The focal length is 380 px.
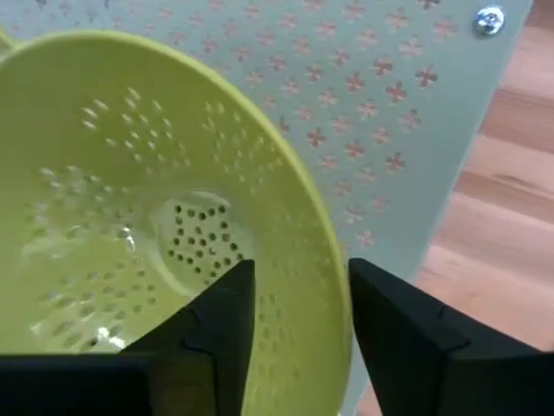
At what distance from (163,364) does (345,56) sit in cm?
13.1

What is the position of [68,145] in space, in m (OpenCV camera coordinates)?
(-0.081, -0.024, 0.143)

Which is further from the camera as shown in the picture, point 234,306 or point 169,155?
point 169,155

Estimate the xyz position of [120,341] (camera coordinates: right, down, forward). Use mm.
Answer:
(-69, 59, 163)

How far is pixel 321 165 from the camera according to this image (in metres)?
0.152

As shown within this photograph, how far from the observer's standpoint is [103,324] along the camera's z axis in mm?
163

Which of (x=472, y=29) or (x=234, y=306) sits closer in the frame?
(x=234, y=306)

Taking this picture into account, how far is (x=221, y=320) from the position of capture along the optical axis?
0.068 m

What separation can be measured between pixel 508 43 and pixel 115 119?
13.7cm

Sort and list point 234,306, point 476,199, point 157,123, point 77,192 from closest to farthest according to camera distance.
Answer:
point 234,306 < point 157,123 < point 77,192 < point 476,199

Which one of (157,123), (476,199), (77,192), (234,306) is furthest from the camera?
(476,199)

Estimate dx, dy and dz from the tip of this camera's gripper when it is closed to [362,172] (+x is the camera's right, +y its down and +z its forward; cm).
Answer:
(2.5, -3.3, 3.7)

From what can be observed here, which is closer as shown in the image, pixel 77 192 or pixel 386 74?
pixel 386 74

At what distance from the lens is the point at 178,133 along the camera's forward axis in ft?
0.439

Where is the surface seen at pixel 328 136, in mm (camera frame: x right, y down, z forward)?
(20, -28, 148)

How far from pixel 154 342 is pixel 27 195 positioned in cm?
12.5

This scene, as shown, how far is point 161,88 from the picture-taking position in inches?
4.61

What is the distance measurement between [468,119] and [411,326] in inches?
3.59

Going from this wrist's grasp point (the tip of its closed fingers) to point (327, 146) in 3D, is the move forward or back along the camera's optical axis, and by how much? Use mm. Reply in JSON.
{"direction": "forward", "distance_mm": 40}

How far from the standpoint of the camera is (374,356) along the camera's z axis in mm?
86

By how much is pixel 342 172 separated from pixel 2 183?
0.133m

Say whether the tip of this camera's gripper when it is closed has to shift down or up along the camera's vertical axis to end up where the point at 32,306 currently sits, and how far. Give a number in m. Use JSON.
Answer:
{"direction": "down", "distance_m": 0.023}

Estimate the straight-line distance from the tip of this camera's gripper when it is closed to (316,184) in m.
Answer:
0.054

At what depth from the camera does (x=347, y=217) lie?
5.98 inches

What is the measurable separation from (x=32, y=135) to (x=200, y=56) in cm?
7.3

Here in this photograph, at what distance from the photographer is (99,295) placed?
0.166 meters

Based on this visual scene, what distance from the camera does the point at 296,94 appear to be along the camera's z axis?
14.9cm
